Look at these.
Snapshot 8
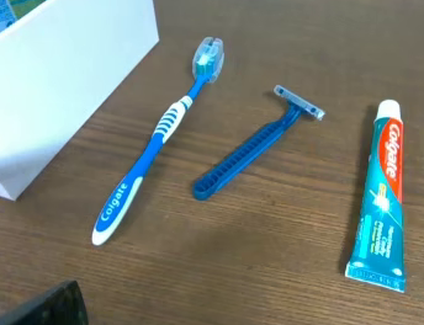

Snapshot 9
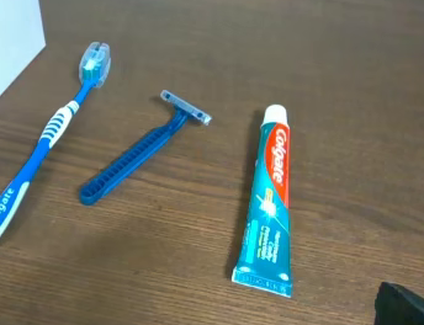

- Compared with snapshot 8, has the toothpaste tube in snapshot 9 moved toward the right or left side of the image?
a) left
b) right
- a) left
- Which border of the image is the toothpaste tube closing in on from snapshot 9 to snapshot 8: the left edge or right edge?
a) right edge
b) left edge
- a) right edge
